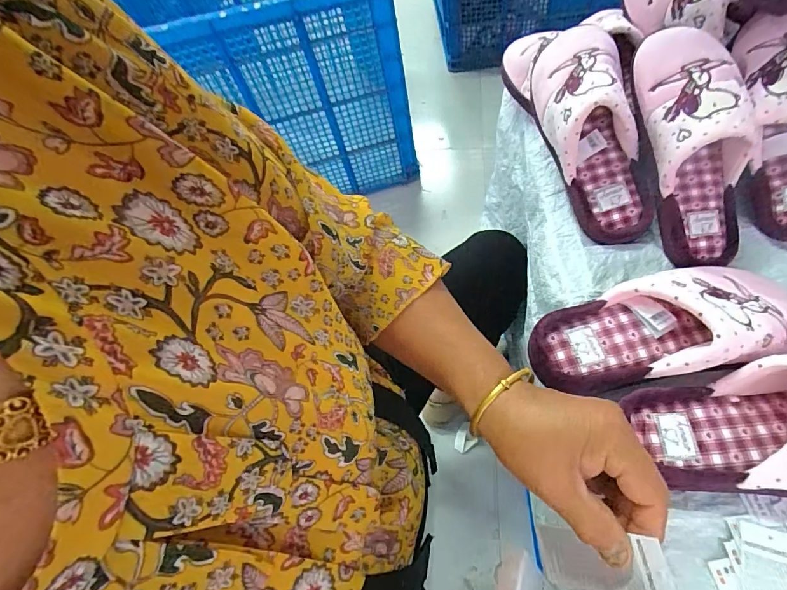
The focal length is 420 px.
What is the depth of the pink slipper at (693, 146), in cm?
40.9
